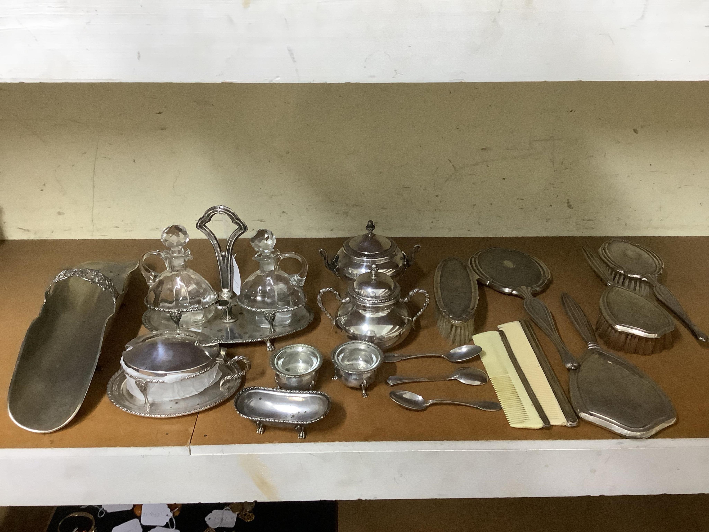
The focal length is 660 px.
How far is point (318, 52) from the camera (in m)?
0.621
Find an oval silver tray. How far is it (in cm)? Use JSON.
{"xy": [234, 328], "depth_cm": 88.7}
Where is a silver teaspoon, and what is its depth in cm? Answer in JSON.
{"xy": [423, 403], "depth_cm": 77.2}
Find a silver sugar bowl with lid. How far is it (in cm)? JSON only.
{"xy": [374, 309], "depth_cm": 84.6}
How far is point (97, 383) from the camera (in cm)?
80.8
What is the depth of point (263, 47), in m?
0.617
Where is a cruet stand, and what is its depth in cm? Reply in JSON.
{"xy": [226, 301], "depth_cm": 89.6}
